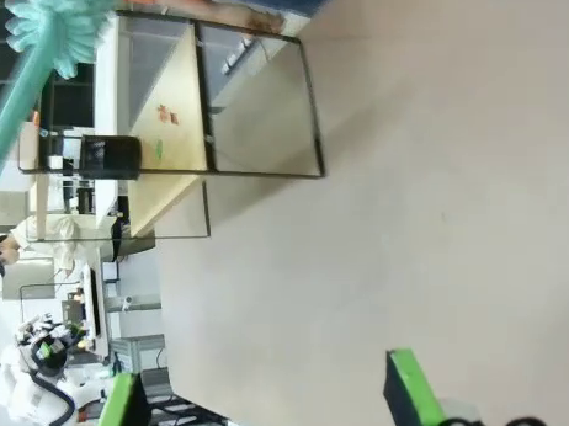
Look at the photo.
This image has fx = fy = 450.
**How far into the scene is the spot at (94, 323), counting from the camera?**
2.268 m

**How far into the scene is the spot at (530, 283), counting from the camera?**
0.312 m

**How far into the scene is the spot at (361, 291), counting from the camera?**
0.491 m

**How far into the scene is the spot at (430, 121), counting from the camera?**
0.404 m

**How far into the scene is the spot at (541, 123), counting from the camera?**
0.302 m

